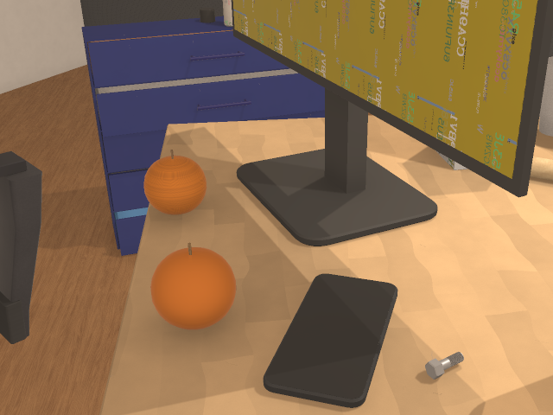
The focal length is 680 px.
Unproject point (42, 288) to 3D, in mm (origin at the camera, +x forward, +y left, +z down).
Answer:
(2041, 697, 241)

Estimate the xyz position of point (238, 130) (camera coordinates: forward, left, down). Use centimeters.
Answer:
(99.3, 5.6, -11.2)

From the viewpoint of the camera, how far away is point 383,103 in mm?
636

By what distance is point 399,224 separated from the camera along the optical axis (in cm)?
70.9

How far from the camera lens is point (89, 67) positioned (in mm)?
1968

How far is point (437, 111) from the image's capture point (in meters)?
0.558

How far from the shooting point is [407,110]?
599 mm

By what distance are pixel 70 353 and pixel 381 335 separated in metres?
1.398

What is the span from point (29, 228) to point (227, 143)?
615 millimetres

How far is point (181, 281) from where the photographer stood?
0.530 meters

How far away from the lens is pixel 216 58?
201.7cm

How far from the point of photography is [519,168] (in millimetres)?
480

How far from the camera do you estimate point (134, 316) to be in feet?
1.916

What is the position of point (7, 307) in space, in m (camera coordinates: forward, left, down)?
(0.349, 0.137, 0.051)
